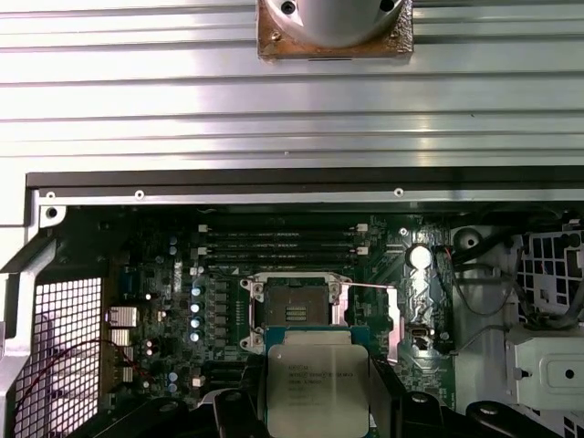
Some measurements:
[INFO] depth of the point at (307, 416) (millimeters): 150
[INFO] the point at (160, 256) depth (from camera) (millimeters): 340
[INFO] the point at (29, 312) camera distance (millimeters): 209
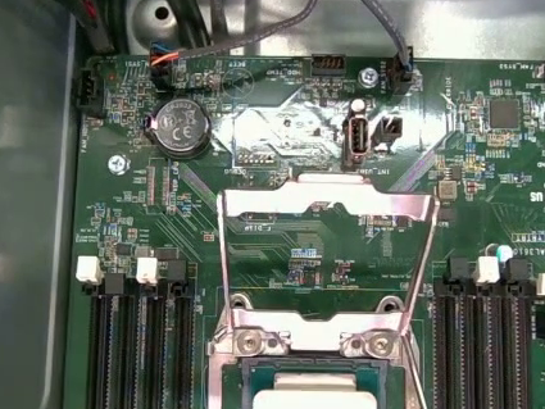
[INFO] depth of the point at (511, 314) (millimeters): 177
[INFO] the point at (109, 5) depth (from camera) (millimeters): 220
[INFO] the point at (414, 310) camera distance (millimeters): 182
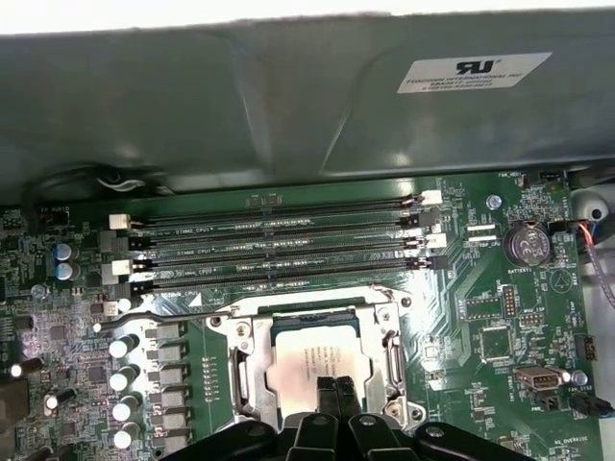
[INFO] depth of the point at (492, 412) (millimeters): 191
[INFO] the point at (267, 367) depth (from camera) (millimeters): 178
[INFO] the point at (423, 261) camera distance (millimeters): 189
